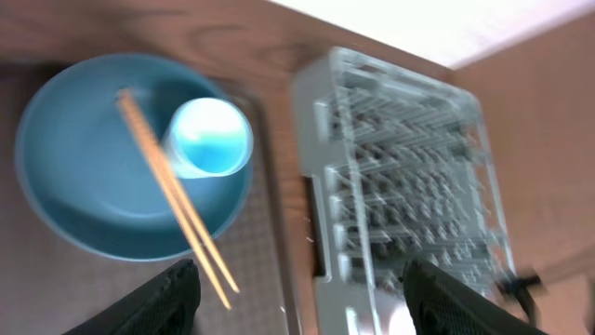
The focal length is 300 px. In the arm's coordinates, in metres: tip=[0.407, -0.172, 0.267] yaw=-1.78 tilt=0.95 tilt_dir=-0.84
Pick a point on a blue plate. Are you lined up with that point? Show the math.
Blue plate: pixel (89, 185)
Spot straight below the gripper: (134, 257)
Offset right in the picture ≈ -0.038 m
Offset up in the picture ≈ 0.065 m
Picture right, in the arm's axes = (cos(yaw), sin(yaw)) = (cos(-1.78), sin(-1.78)) = (-0.208, -0.978)
Picture up, in the arm's axes = (-sin(yaw), cos(yaw)) = (0.978, -0.208)
Move = offset right · picture right + offset up · picture up = -0.038 · (-0.208, -0.978) + 0.065 · (0.978, -0.208) = (0.071, 0.024) m
New position = tip + move = (0.407, -0.172) + (0.071, 0.024) = (0.478, -0.148) m
Length of the move = √(0.071² + 0.024²) = 0.075 m
Lined up (within 0.02 m)? 0.075 ≥ 0.02, so no
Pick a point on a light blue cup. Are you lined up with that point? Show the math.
Light blue cup: pixel (207, 140)
Spot straight below the gripper: (134, 257)
Offset right in the picture ≈ 0.060 m
Offset up in the picture ≈ 0.125 m
Picture right, in the arm's axes = (cos(yaw), sin(yaw)) = (cos(-1.78), sin(-1.78)) = (-0.208, -0.978)
Picture up, in the arm's axes = (-sin(yaw), cos(yaw)) = (0.978, -0.208)
Move = offset right · picture right + offset up · picture up = 0.060 · (-0.208, -0.978) + 0.125 · (0.978, -0.208) = (0.110, -0.085) m
New position = tip + move = (0.407, -0.172) + (0.110, -0.085) = (0.517, -0.257) m
Length of the move = √(0.110² + (-0.085)²) = 0.139 m
Lined up (within 0.02 m)? 0.139 ≥ 0.02, so no
